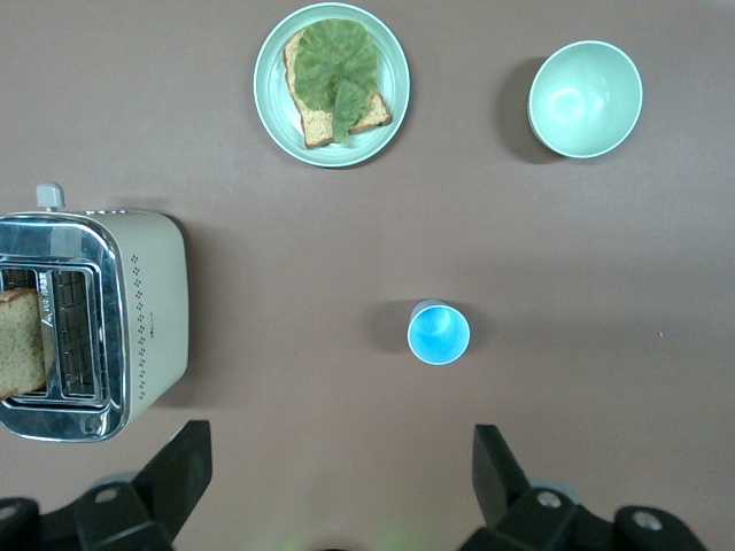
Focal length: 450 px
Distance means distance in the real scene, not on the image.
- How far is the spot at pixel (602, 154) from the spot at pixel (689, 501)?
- 552 mm
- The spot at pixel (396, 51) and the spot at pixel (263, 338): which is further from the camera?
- the spot at pixel (263, 338)
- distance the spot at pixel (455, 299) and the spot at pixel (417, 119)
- 250 mm
